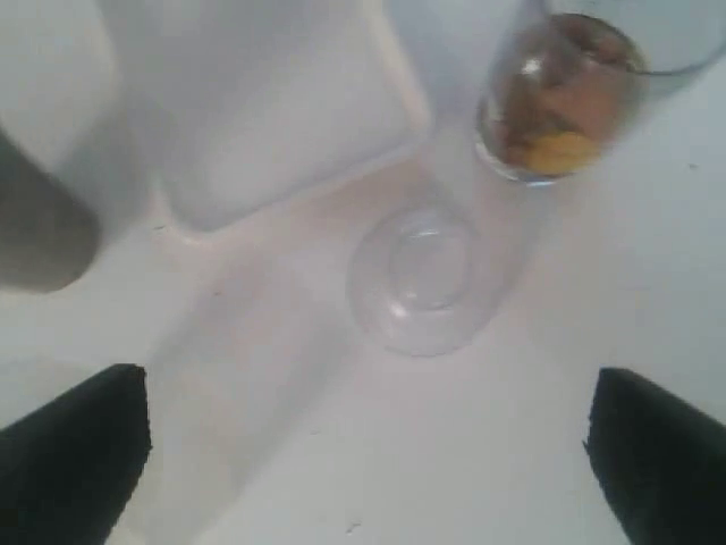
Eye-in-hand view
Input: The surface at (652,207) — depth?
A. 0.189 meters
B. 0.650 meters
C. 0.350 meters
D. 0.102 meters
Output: C
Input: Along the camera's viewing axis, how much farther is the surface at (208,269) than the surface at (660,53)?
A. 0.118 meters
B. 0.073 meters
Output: B
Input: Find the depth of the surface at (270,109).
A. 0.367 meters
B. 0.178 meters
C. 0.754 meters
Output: A
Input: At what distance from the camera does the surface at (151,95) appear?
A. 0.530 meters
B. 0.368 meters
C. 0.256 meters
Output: B
